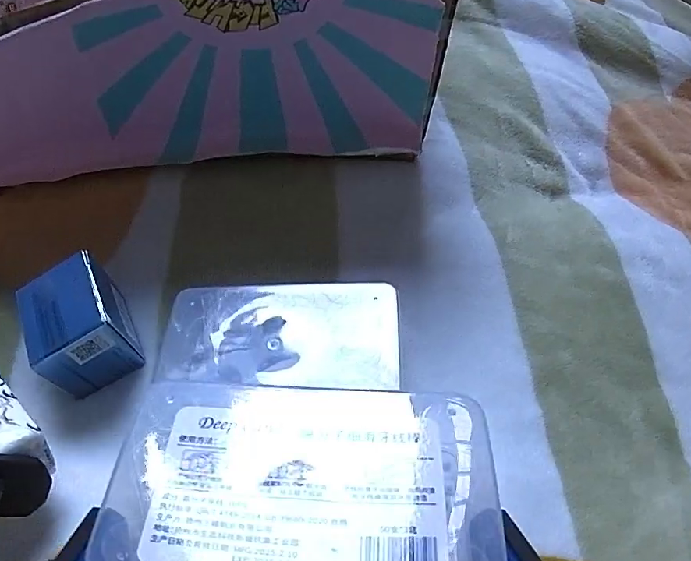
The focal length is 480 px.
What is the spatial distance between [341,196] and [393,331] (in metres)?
0.090

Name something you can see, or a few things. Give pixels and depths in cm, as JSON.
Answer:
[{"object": "soft blanket", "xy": [644, 290], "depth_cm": 20.0}, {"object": "white label", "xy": [306, 509], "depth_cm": 8.4}]

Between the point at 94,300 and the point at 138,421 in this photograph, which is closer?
the point at 138,421

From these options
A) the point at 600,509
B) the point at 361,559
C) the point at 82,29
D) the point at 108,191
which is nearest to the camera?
the point at 361,559

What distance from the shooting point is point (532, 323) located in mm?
181

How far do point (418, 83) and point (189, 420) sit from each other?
6.42 inches

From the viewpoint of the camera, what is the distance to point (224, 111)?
0.200m

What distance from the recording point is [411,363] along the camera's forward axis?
165 millimetres

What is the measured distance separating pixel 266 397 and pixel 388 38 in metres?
0.148

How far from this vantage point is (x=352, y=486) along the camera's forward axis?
8.8cm

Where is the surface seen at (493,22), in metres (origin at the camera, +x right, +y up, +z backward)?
(0.116, 0.204, -0.321)

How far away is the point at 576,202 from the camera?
0.240m

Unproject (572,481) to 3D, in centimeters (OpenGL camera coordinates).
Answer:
(7.8, -6.2, -13.7)

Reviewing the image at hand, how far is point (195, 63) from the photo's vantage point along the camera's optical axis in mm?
179

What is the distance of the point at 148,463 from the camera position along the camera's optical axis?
9.0cm

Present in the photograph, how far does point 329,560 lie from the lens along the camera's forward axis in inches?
3.00

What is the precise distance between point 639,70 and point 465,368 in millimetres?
327

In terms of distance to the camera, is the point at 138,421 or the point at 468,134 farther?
the point at 468,134
